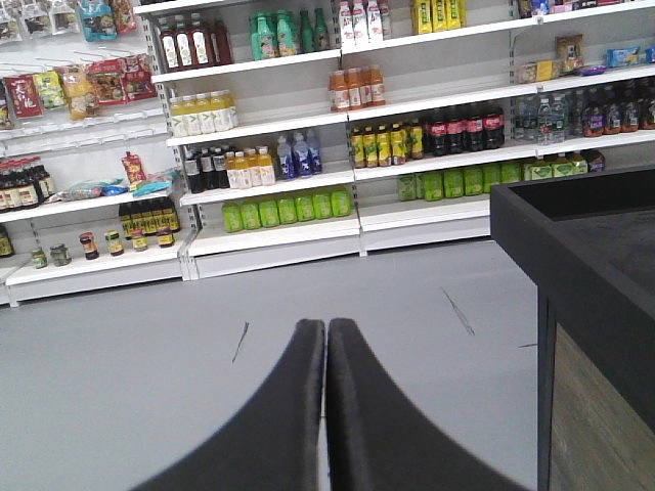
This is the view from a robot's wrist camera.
If I'm looking through this camera, how far away is pixel (161, 86)? No need to be exact. Answer: About 2.6 m.
From where the camera is, is pixel (158, 427) the more distant one compared to pixel (337, 237)? Write 1 for yes and 0 for no. Answer: 0
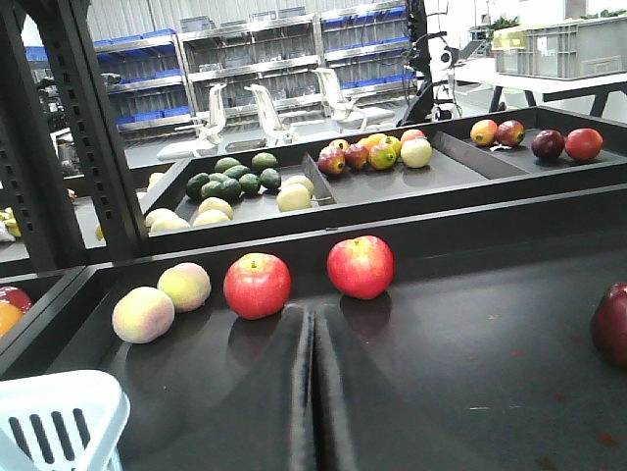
If I'm looking through this camera, how far away is pixel (181, 189)? No need to be exact. Answer: About 1.4 m.
From where the camera is, is pixel (385, 392) the more distant one compared to pixel (115, 253)? Write 1 for yes and 0 for no. Answer: 0
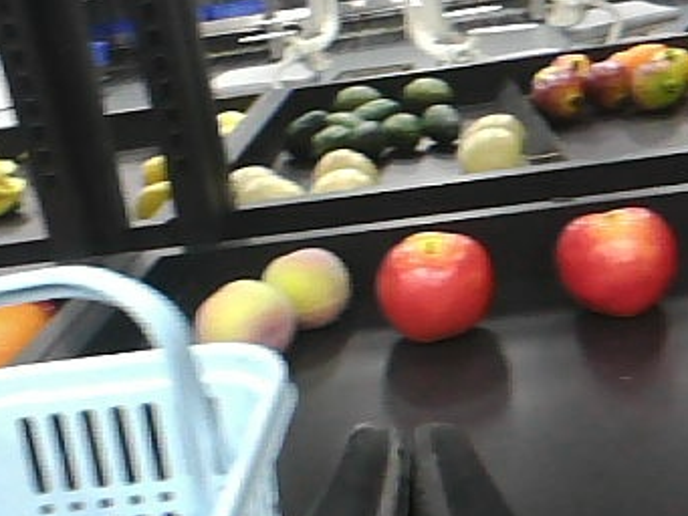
If I'm looking through this camera, how far away is pixel (670, 436)? No need to be exact. Answer: About 0.6 m.
From where the camera is, is pixel (160, 192) the more distant one compared to pixel (436, 353)? Write 1 for yes and 0 for no. Answer: 1
